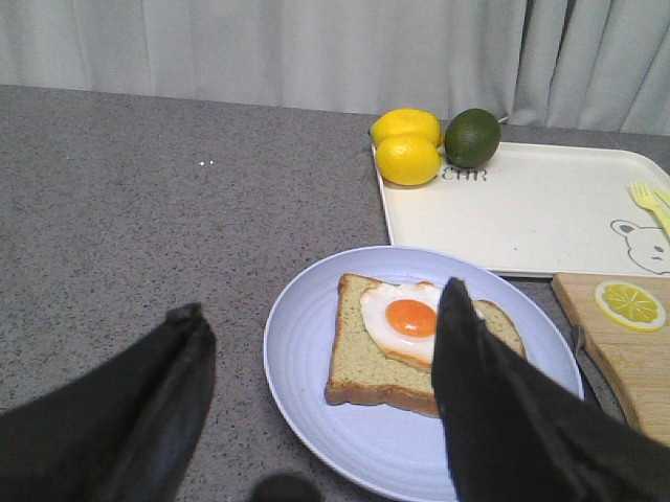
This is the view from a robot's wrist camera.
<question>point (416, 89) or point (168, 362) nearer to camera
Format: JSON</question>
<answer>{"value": "point (168, 362)"}</answer>
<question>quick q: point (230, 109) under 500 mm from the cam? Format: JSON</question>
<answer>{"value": false}</answer>
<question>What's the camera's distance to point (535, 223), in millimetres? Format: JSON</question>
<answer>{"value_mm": 562}</answer>
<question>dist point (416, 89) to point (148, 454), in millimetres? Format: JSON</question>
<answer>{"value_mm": 728}</answer>
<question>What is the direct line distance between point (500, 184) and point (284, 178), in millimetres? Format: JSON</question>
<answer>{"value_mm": 262}</answer>
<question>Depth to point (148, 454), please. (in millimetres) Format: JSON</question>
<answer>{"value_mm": 77}</answer>
